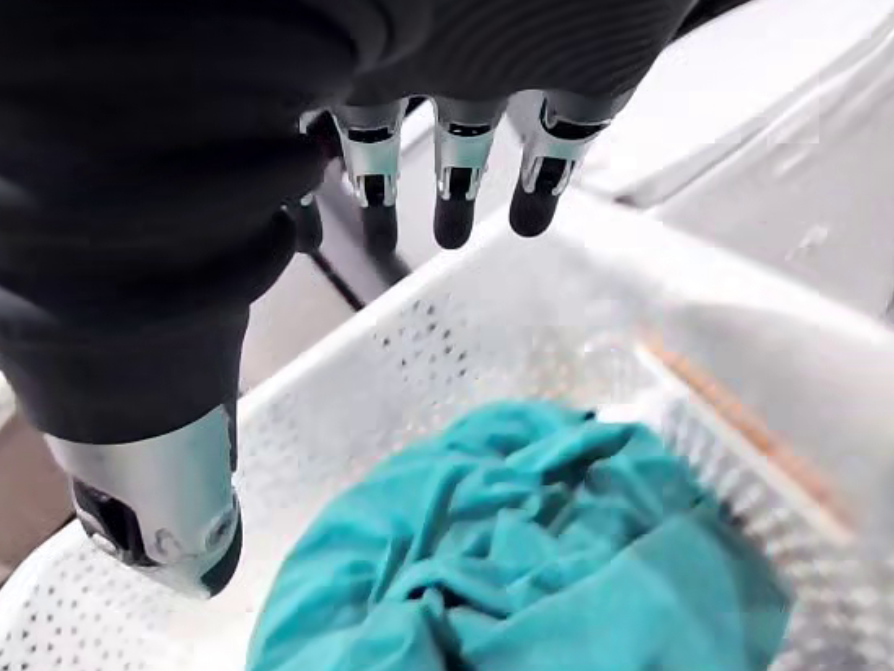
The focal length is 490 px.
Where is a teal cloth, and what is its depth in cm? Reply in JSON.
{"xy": [534, 562], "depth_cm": 18.1}
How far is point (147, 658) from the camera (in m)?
0.296
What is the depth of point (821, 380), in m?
0.124
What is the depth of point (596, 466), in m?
0.190
